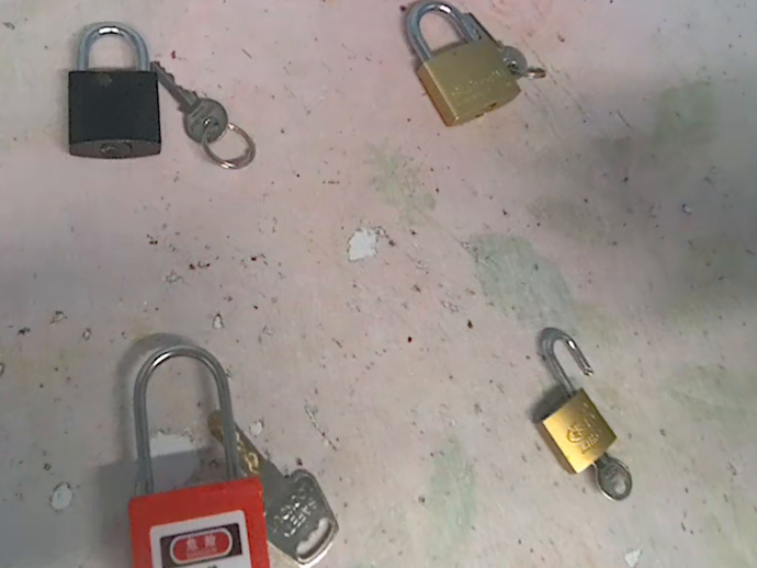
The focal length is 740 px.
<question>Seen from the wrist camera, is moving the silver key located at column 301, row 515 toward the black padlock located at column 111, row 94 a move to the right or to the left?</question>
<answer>Left.</answer>
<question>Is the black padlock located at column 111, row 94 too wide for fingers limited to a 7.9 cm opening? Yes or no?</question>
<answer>No.</answer>
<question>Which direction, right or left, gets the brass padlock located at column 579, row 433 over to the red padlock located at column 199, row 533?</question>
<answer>Left.</answer>
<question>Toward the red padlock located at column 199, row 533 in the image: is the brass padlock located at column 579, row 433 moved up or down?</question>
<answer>Down.</answer>
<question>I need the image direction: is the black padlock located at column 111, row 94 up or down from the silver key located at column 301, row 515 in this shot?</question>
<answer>Up.</answer>
